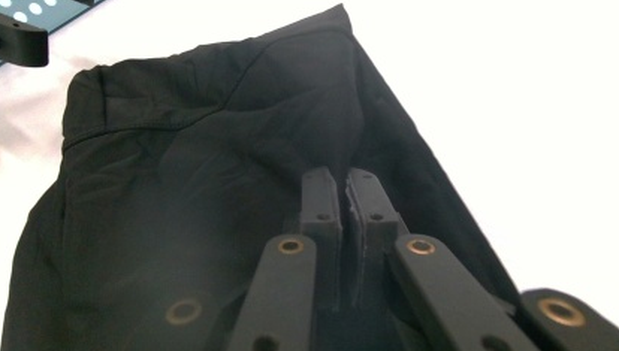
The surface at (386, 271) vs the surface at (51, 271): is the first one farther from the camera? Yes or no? no
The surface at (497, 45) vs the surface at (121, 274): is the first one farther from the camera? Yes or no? yes
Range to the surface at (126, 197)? The depth is 174 millimetres.
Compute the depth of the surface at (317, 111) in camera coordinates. I'd say 168 millimetres.
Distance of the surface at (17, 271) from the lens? The surface at (17, 271) sits about 165 millimetres away.
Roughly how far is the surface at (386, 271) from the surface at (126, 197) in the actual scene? Approximately 151 millimetres.
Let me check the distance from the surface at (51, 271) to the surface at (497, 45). About 274 millimetres.
